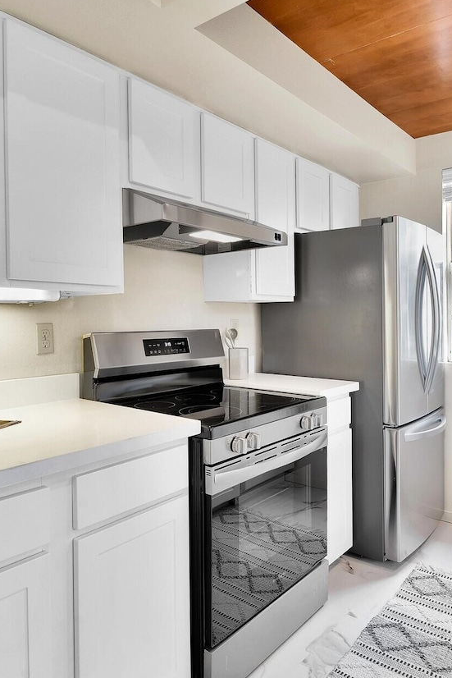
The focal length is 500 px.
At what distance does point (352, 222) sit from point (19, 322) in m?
2.22

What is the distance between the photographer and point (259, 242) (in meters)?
2.25

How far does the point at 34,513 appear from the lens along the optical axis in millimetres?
1158

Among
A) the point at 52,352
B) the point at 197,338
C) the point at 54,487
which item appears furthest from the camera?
the point at 197,338

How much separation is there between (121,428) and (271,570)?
0.84m

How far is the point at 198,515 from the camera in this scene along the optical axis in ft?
5.19

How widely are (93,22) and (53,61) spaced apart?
0.17 m

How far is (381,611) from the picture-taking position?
2.11 m

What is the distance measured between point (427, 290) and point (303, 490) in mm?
1334

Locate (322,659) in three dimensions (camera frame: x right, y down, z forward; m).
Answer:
(0.35, 1.17, 1.80)

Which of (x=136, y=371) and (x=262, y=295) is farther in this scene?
(x=262, y=295)

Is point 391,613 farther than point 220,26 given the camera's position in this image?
Yes

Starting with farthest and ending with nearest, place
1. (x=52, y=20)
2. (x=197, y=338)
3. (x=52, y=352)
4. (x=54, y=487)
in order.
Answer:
(x=197, y=338) → (x=52, y=352) → (x=52, y=20) → (x=54, y=487)

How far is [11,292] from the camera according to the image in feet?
5.30

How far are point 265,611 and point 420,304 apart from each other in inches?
65.7

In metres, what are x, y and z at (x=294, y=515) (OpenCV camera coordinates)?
(0.28, 0.71, 2.01)

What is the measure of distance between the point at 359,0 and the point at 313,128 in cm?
58

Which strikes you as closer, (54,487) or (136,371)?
(54,487)

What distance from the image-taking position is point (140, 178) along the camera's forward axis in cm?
184

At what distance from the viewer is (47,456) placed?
1181mm

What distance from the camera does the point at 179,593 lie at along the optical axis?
1.53 metres

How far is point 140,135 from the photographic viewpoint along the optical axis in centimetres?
185

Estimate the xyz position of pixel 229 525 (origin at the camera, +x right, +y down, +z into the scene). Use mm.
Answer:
(11, 614, 1645)
